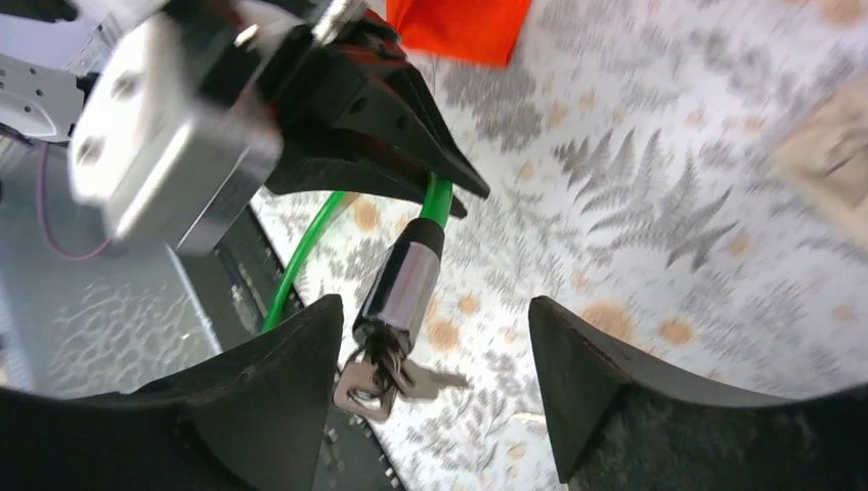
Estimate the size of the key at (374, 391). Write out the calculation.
Physical size ≈ 1.7 cm
Edge pixels: (339, 379), (394, 399)
Apparent size = √((394 - 339)² + (399 - 379)²) = 59 px
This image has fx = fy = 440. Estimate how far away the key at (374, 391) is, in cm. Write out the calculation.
Distance = focal length × physical size / apparent size = 440 × 1.7 / 59 = 12.7 cm
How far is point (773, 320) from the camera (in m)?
0.326
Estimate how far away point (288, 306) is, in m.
0.492
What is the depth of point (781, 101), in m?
0.338
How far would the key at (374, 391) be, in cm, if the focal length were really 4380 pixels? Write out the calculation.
Distance = focal length × physical size / apparent size = 4380 × 1.7 / 59 = 126.2 cm
